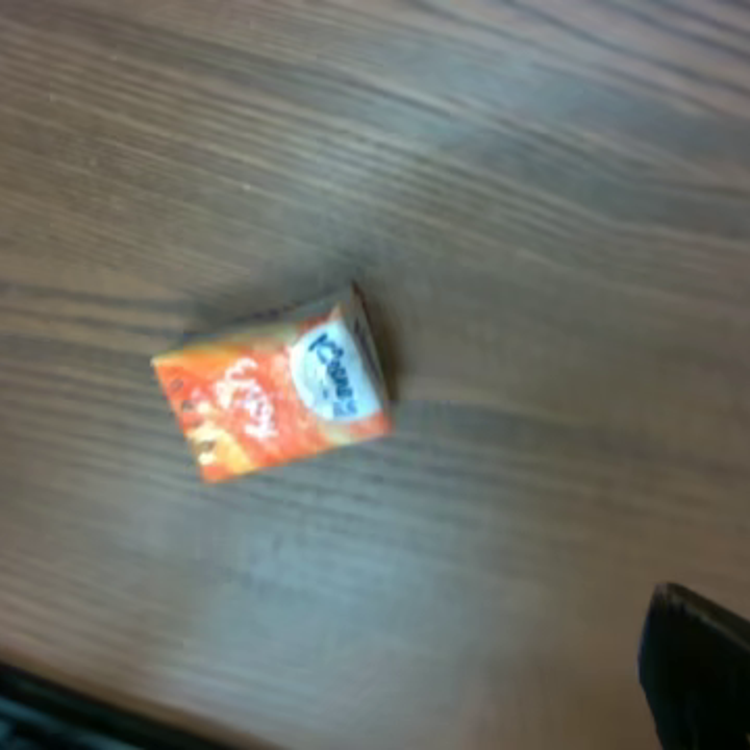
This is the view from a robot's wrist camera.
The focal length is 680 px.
(1) Which direction and how far sideways to align the fingertips with the small orange packet seen at 278,390? Reply in plain English.
Solution: The left-right offset of the small orange packet seen at 278,390 with respect to the end effector is 0.5 inches left.
(2) In the approach direction, what's the distance between the fingertips and the small orange packet seen at 278,390? Reply in plain English.
Solution: The axial distance from the jaws to the small orange packet seen at 278,390 is 5.3 inches.
